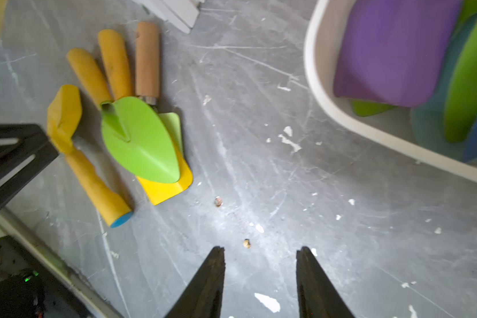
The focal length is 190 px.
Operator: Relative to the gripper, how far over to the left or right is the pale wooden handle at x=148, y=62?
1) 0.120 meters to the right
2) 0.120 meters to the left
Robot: 2) 0.120 meters to the left
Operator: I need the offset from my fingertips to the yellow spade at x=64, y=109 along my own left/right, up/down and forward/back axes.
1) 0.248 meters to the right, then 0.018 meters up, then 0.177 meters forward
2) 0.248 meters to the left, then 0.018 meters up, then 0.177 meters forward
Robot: 2) 0.248 meters to the left, then 0.018 meters up, then 0.177 meters forward
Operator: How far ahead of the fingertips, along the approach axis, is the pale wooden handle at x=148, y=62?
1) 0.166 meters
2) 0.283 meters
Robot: 1) 0.166 meters
